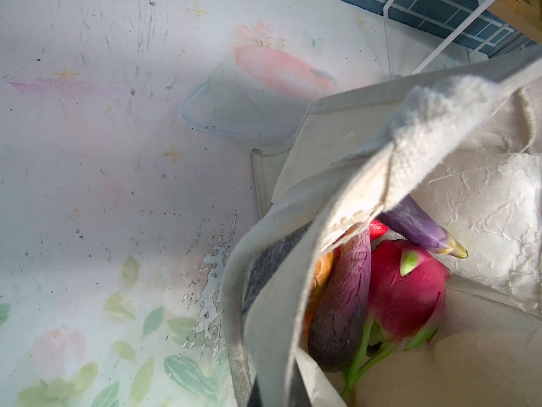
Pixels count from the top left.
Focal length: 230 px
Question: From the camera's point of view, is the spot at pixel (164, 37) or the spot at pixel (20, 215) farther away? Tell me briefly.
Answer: The spot at pixel (164, 37), it's more distant.

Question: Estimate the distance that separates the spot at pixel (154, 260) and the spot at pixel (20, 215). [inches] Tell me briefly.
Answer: Around 5.0 inches.

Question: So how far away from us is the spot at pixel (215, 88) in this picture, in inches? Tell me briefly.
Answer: 13.2 inches or so.

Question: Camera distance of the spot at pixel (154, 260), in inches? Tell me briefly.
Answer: It's 9.8 inches away.

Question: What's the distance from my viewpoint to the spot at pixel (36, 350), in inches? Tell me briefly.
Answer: I'd say 7.9 inches.

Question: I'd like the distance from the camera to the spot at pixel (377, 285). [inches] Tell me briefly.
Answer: Roughly 7.4 inches from the viewpoint.

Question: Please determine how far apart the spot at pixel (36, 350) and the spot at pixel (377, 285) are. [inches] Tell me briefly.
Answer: approx 12.1 inches

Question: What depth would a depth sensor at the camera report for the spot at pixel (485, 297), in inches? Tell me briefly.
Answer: The camera is 8.2 inches from the spot at pixel (485, 297).

